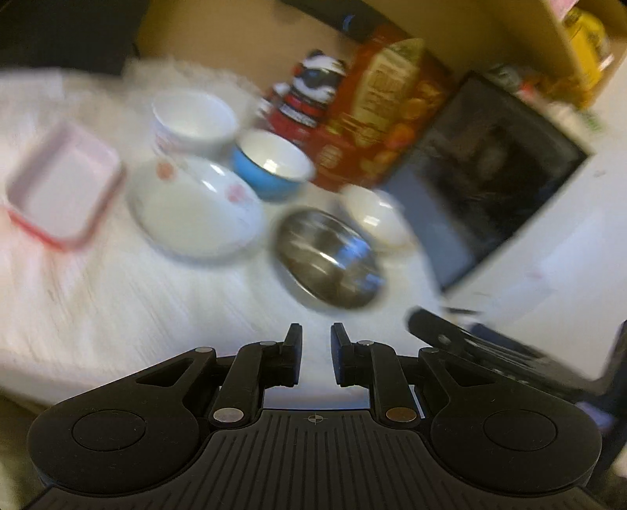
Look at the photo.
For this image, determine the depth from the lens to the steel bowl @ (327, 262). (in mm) 443 mm.
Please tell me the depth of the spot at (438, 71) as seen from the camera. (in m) 0.504 m.
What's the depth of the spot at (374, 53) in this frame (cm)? 42.0 cm.
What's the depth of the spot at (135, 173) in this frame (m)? 0.322 m.
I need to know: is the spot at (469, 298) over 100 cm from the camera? No.
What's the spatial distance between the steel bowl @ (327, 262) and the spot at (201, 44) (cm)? 50.8 cm.
